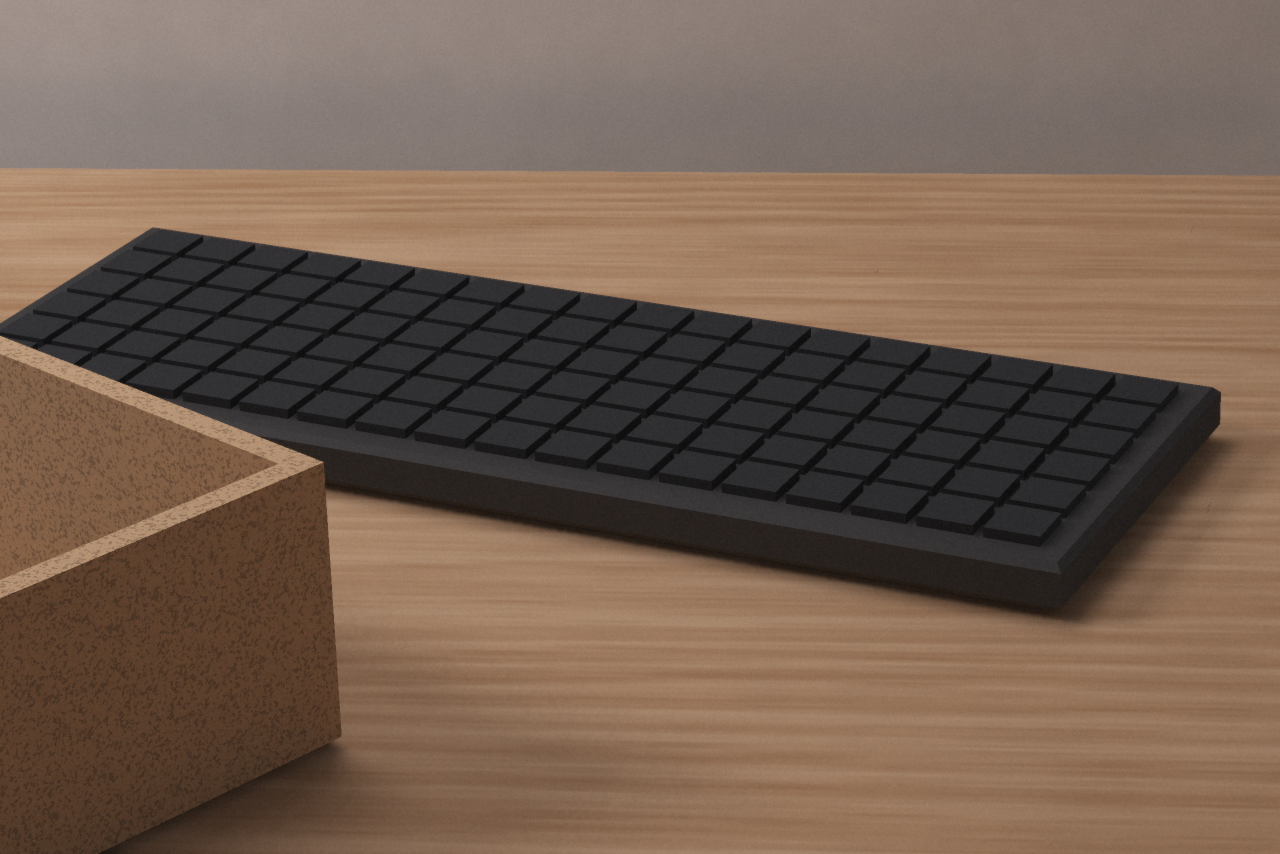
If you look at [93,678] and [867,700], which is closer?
[93,678]

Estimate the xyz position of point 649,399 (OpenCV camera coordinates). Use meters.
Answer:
(0.003, -0.008, 1.199)

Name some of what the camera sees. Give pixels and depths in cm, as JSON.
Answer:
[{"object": "keyboard", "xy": [641, 412], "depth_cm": 119.4}]

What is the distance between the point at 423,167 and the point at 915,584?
1.397 ft

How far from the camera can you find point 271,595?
1.021 meters

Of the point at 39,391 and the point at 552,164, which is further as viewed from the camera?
the point at 552,164

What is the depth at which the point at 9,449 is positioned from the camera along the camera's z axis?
43.42 inches

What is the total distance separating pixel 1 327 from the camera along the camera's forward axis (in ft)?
4.174

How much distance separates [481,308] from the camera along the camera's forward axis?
4.156 ft

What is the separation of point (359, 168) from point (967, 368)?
13.87 inches

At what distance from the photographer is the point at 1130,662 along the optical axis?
1.082 meters

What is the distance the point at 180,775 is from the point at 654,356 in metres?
0.266

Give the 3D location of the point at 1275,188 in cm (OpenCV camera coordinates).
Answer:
(21.0, -7.9, 139.6)

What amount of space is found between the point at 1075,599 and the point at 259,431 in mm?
241

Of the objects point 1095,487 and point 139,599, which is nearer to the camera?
point 139,599

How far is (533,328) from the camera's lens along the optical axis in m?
1.251

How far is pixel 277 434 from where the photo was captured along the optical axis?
1.194 metres

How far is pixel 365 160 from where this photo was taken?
149.6 cm
